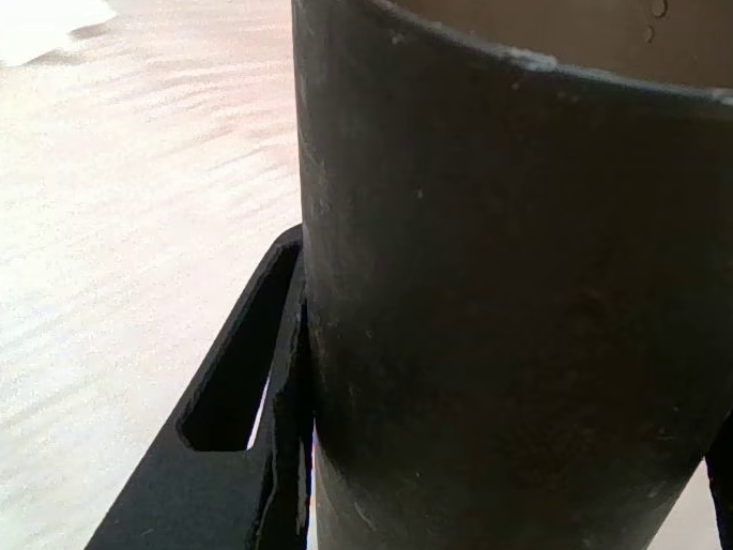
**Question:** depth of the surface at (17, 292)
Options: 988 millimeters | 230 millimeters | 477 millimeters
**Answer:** 230 millimeters

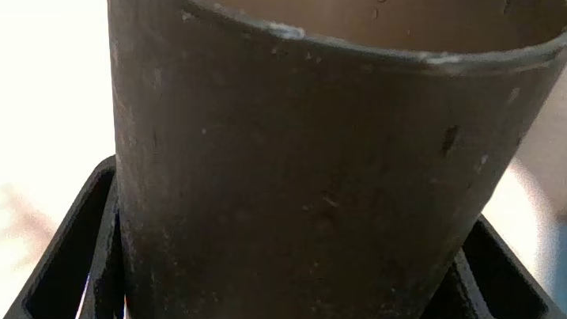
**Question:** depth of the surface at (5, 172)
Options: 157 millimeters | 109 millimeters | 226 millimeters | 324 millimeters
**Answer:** 324 millimeters

